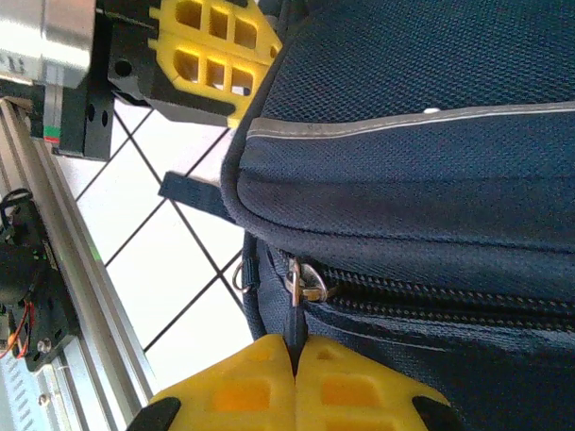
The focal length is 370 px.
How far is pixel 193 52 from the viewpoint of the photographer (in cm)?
14.6

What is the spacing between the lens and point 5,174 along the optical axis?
1.649 ft

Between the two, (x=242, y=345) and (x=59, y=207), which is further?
(x=59, y=207)

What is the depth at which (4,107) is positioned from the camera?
1.806ft

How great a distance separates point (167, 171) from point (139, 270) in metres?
0.097

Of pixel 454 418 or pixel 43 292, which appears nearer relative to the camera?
pixel 454 418

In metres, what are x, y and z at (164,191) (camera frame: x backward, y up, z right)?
(-0.352, 0.022, -0.116)

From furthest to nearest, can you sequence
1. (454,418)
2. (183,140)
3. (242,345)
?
(183,140) > (242,345) > (454,418)

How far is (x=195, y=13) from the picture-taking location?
148 millimetres

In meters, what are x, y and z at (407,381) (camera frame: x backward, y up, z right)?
(-0.067, -0.030, 0.022)

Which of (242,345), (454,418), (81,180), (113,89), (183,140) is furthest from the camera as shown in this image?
(81,180)

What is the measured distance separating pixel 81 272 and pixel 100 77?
296 millimetres

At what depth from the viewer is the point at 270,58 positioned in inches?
6.24

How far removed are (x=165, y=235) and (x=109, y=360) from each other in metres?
0.124

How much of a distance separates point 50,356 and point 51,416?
5.4 cm

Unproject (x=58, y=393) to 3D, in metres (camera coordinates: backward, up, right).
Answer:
(-0.347, -0.170, -0.218)

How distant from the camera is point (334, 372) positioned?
0.232ft

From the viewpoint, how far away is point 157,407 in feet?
0.197

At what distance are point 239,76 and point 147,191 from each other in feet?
0.783

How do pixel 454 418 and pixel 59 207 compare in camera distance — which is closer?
pixel 454 418

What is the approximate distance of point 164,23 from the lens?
0.456 feet

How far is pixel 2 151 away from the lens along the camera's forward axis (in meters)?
0.519
